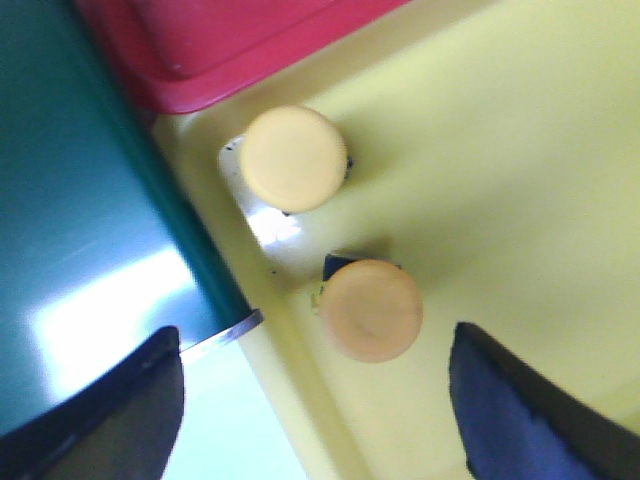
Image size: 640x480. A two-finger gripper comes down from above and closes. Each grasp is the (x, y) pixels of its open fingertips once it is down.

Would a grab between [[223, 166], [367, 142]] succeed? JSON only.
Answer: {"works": true}

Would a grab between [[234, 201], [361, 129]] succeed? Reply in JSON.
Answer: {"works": true}

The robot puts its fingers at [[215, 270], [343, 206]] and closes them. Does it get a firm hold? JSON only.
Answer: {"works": false, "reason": "misses"}

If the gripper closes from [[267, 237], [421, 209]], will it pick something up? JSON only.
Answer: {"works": false, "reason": "slips"}

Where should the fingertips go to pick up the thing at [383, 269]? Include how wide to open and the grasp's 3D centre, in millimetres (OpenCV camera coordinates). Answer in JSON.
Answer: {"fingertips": [[300, 329], [430, 268]], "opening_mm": 61, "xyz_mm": [21, 30, 210]}

